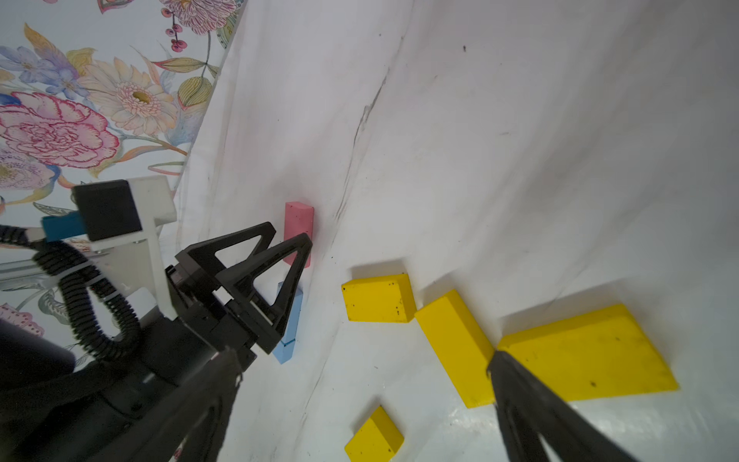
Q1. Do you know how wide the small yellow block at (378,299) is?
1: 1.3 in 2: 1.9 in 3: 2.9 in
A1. 1: 1.3 in

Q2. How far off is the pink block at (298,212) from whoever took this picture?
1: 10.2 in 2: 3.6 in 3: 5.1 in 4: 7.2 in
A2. 1: 10.2 in

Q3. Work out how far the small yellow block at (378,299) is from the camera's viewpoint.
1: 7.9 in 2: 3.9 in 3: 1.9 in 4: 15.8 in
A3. 1: 7.9 in

